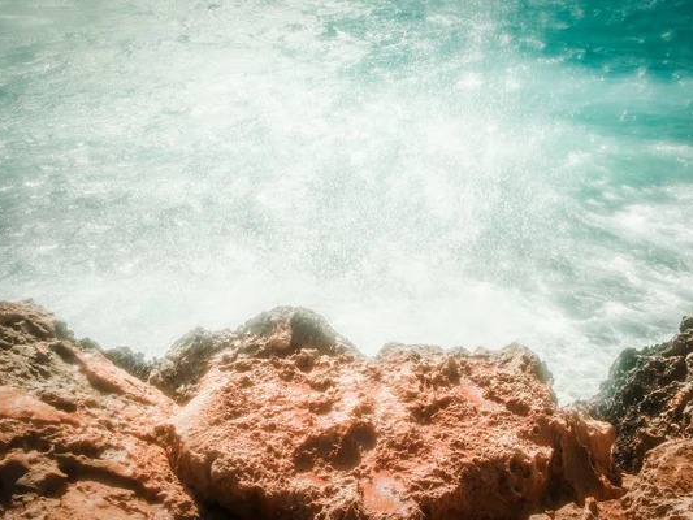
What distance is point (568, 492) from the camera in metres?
2.66

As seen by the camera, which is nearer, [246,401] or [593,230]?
[246,401]

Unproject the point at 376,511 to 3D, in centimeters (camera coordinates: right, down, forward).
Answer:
(15, 123, 229)

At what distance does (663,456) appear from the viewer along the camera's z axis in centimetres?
267

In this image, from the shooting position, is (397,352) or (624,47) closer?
(397,352)

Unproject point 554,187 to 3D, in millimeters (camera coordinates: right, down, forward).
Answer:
(5728, -1982, 12758)

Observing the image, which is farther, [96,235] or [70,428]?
[96,235]

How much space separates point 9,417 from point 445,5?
25.6 metres

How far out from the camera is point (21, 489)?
215cm

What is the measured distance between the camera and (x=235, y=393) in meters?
2.80

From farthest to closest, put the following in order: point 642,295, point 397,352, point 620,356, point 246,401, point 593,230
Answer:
point 593,230
point 642,295
point 620,356
point 397,352
point 246,401

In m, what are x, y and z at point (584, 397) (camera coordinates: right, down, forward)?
(3.86, 2.23, 7.51)

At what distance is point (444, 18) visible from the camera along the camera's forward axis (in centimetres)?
2183

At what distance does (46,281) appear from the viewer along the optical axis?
10.0 metres

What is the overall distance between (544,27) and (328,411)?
2343 centimetres

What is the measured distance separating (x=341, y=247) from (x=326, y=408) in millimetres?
8158

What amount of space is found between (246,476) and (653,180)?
14.2 meters

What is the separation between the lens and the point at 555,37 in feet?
66.6

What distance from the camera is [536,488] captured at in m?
2.55

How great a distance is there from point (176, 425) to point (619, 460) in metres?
3.11

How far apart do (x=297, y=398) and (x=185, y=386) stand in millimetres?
977

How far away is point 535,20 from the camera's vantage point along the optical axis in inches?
859

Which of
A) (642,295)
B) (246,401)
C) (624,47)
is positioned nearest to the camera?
(246,401)
